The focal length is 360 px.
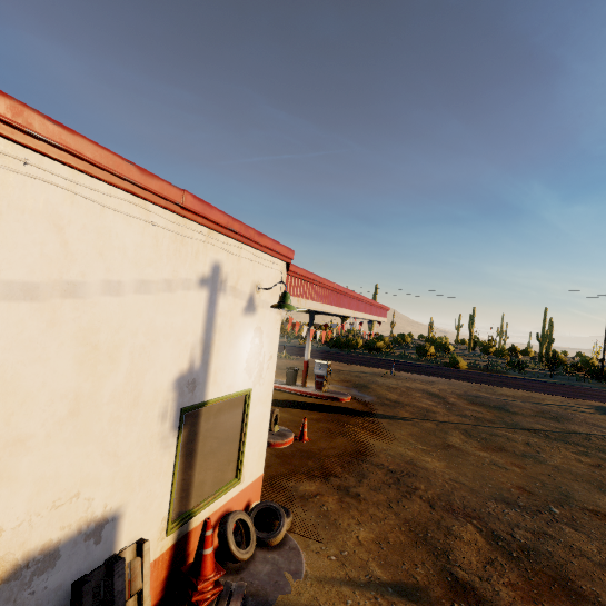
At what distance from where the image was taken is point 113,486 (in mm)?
3459

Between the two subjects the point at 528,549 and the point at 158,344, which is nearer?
the point at 158,344

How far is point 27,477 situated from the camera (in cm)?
268

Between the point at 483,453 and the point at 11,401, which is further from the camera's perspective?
the point at 483,453

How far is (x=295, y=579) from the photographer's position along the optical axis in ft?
16.7

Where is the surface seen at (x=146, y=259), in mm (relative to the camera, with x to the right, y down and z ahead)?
(-1607, -436, 3598)

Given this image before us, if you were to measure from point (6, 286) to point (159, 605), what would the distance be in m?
4.27

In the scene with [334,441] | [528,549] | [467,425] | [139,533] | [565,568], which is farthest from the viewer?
[467,425]

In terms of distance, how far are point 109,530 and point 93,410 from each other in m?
1.33

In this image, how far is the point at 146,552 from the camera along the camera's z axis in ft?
12.3

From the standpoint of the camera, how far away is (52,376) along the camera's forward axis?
2.80m

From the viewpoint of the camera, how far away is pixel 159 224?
3726 millimetres

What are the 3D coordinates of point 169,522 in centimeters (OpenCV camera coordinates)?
(-164, 269, 425)

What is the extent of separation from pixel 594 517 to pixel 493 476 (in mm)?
2216

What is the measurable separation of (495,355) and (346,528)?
5252 centimetres

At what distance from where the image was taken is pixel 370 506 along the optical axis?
7410 millimetres

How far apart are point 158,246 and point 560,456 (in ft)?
46.9

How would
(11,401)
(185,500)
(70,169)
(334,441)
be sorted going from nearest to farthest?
(11,401) < (70,169) < (185,500) < (334,441)

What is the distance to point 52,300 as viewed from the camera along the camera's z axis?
276 cm

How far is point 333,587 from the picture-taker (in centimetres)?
503

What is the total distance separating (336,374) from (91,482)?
20.7 meters

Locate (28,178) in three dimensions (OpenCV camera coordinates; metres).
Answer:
(-1.98, -0.89, 2.53)

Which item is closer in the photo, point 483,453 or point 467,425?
point 483,453
